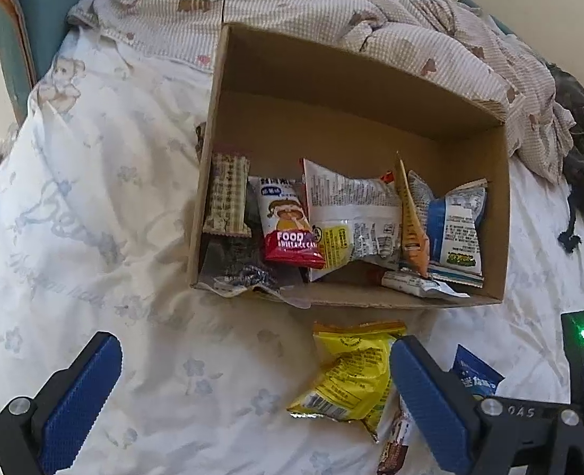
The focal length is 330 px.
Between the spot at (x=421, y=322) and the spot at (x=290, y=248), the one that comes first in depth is the spot at (x=290, y=248).
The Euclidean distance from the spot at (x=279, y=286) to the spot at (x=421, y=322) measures 18.5 cm.
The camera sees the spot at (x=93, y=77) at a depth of 36.1 cm.
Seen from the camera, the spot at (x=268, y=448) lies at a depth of 20.9 cm.
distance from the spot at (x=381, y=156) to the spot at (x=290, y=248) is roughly 17.0 cm
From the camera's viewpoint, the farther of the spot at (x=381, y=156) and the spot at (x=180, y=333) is the spot at (x=381, y=156).
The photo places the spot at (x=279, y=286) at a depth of 21.3 cm.
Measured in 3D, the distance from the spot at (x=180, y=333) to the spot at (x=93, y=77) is 38.0 cm.
